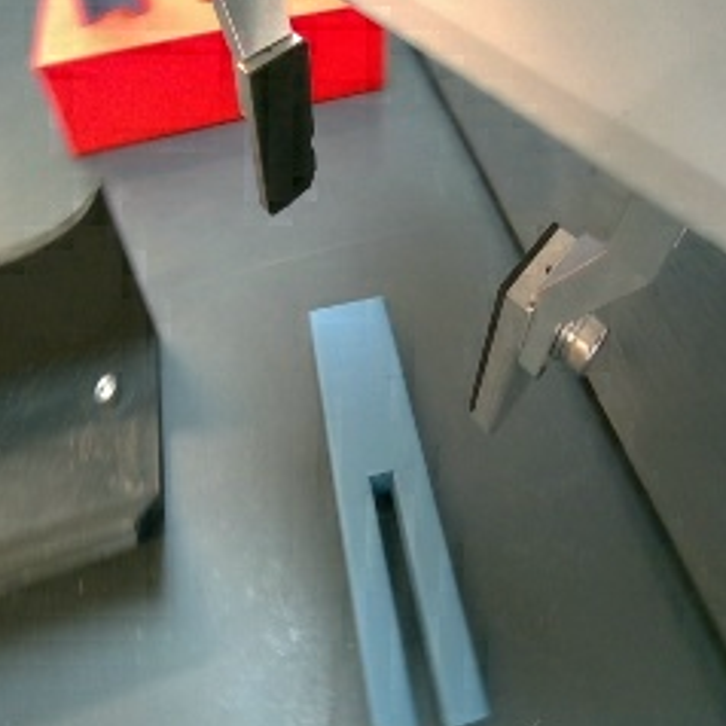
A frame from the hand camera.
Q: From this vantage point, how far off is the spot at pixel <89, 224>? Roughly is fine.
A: 20 centimeters.
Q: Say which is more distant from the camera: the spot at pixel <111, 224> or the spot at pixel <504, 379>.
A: The spot at pixel <111, 224>.
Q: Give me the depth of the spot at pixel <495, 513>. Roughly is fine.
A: 21 centimeters.
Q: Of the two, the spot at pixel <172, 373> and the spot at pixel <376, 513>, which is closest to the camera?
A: The spot at pixel <376, 513>.
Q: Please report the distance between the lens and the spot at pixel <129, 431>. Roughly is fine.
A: 22 centimeters.
